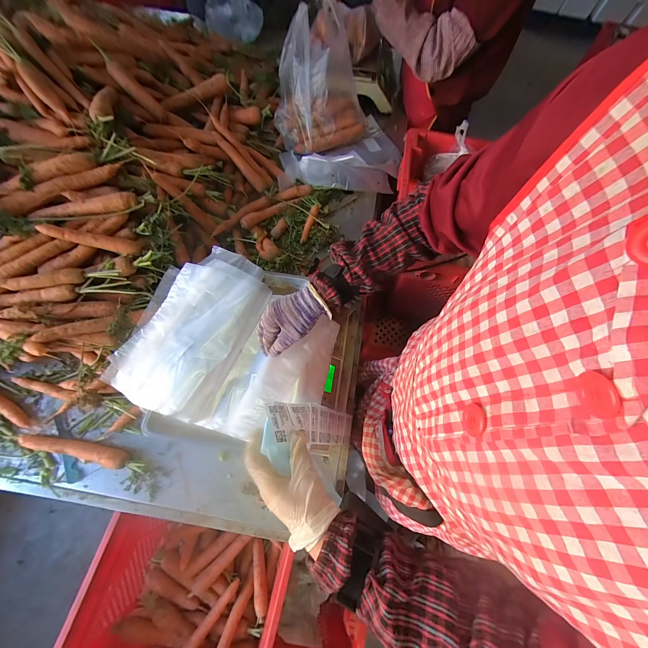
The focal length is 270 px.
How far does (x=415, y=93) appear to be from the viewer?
796 millimetres

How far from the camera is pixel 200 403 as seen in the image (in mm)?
450

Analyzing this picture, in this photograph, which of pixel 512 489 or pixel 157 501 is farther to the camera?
pixel 157 501

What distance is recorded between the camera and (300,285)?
1.868 feet

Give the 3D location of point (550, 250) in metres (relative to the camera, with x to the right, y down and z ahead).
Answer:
(0.155, -0.050, 0.187)

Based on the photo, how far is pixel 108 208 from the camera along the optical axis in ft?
1.813

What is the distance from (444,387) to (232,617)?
885mm

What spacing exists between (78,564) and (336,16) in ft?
6.790

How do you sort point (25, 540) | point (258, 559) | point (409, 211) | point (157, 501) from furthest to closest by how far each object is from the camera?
point (25, 540), point (258, 559), point (157, 501), point (409, 211)

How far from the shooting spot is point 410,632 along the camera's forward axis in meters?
0.251

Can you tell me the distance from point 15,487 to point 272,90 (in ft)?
4.051

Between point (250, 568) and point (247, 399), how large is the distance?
0.677 m

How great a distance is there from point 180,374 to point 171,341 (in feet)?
0.209

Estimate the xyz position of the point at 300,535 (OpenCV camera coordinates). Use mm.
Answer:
(-25, 226, 292)

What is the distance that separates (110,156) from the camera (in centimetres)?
58.8

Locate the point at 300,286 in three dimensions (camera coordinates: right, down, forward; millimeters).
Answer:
(-49, -79, 569)

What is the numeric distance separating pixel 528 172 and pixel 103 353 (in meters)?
0.759

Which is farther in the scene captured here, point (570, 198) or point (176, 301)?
point (176, 301)

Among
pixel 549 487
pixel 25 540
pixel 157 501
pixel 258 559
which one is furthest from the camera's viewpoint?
pixel 25 540

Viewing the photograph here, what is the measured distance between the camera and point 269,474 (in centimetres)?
32.9

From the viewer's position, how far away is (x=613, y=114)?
17.1 cm

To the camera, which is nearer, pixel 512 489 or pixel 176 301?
pixel 512 489

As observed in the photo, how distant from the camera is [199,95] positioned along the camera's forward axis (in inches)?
30.73
